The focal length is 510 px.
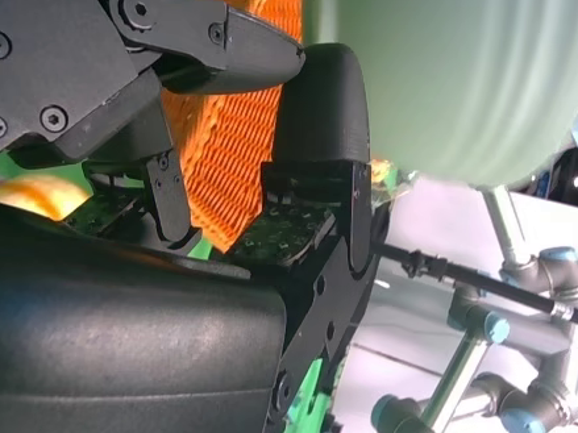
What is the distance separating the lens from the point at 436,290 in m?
1.660

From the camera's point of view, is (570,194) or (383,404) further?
(570,194)

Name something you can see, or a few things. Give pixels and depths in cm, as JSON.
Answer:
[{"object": "basket", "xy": [242, 113], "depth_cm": 56.7}]

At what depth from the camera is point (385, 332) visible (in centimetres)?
190.3

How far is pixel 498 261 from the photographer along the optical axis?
1886 millimetres

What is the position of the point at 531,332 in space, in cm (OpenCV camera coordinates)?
(75.9, 36.2, 161.4)

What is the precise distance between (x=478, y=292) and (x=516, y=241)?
0.304 meters

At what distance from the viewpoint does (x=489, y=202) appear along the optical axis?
1.664m

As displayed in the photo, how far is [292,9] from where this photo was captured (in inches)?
21.90

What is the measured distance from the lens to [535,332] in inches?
63.46

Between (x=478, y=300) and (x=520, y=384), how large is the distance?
39.8 centimetres

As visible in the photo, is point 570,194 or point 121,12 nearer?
point 121,12

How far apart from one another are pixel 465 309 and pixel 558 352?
0.396 meters

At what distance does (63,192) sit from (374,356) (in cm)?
176.9

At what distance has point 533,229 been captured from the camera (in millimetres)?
1957

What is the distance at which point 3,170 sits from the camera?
314 mm

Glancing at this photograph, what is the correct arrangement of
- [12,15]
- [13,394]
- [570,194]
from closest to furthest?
[13,394], [12,15], [570,194]

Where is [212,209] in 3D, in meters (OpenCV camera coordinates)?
(-0.077, -0.007, 0.520)
